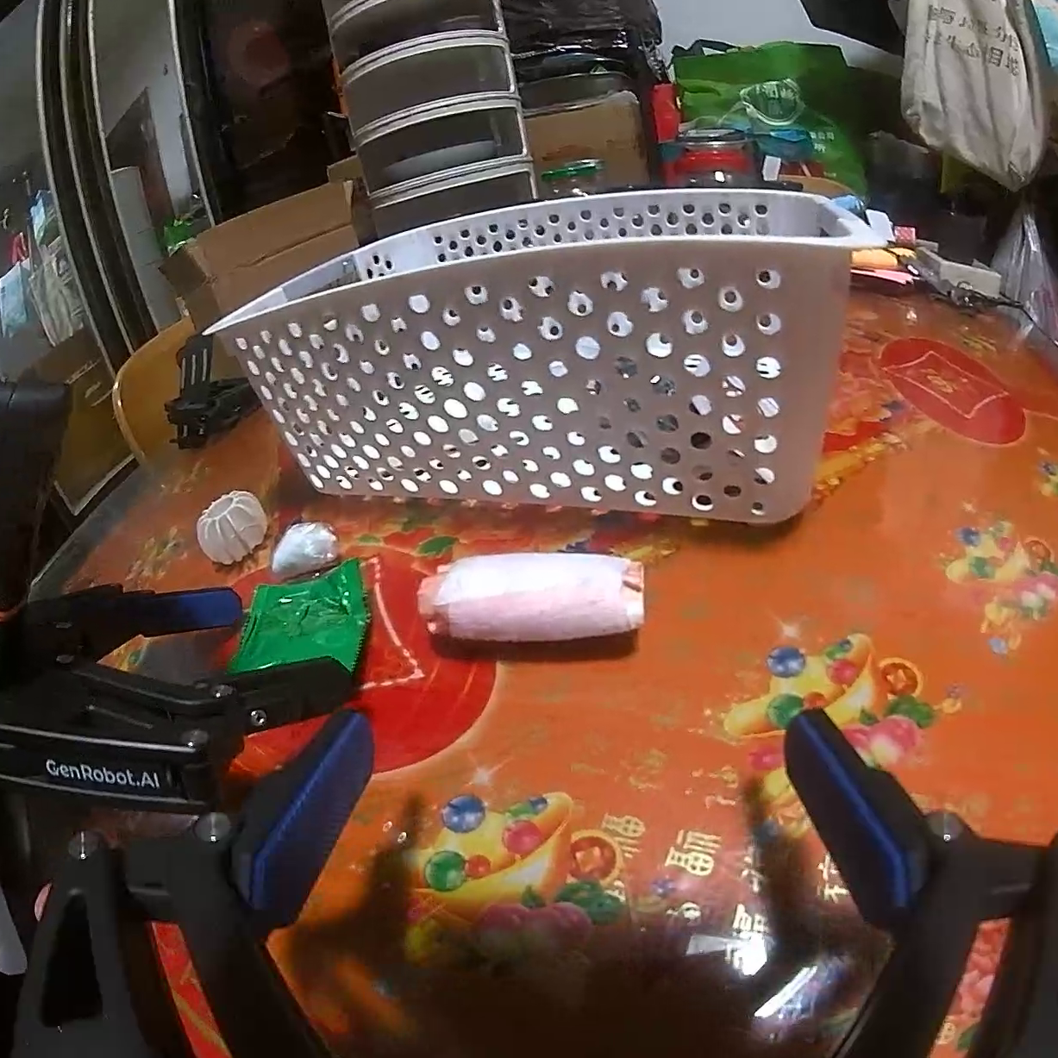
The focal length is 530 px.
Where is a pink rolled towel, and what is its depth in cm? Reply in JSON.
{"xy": [534, 597], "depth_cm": 17.1}
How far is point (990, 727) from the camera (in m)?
0.13
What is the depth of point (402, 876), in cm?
13.4
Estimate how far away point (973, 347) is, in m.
0.34
